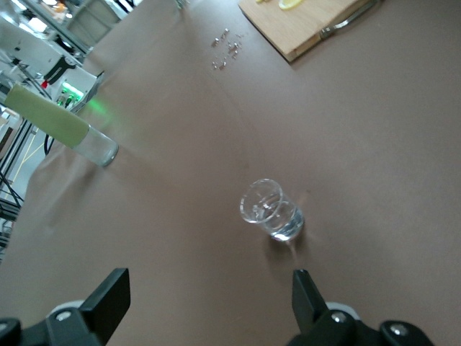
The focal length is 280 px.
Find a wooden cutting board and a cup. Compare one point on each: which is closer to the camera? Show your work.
Wooden cutting board: at (292, 30), depth ≈ 47.9 cm
Cup: at (266, 207), depth ≈ 32.8 cm
Compare the depths: 32.8 < 47.9
Answer: cup
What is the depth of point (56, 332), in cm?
9.3
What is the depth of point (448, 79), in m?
0.294
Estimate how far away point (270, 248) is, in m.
0.314
